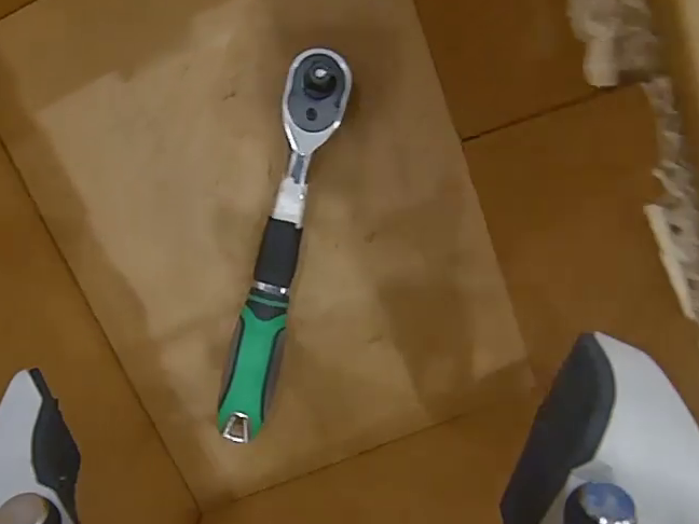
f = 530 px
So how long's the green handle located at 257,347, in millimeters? 89 mm
